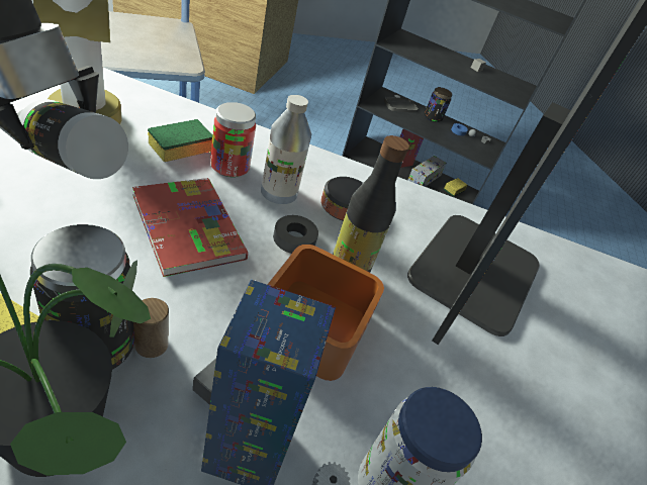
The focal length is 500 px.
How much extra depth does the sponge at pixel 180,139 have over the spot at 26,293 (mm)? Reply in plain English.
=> From the viewpoint, the sponge at pixel 180,139 is farther than the spot at 26,293 by approximately 510 mm.
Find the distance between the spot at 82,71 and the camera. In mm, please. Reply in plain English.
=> The spot at 82,71 has a depth from the camera of 504 mm.
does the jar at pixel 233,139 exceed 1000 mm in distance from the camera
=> no
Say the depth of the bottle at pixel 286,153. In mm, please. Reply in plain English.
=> In this image, the depth of the bottle at pixel 286,153 is roughly 751 mm.
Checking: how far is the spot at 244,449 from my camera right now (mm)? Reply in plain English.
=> Measured from the camera, the spot at 244,449 is 442 mm away.
